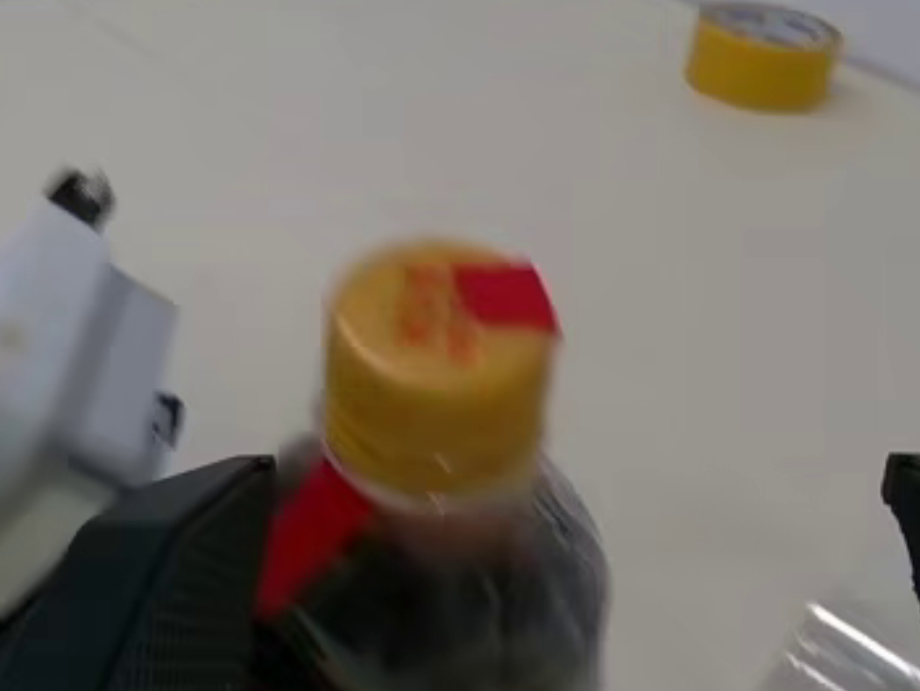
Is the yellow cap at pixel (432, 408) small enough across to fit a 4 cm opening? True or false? true
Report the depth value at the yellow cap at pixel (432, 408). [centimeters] 11 cm
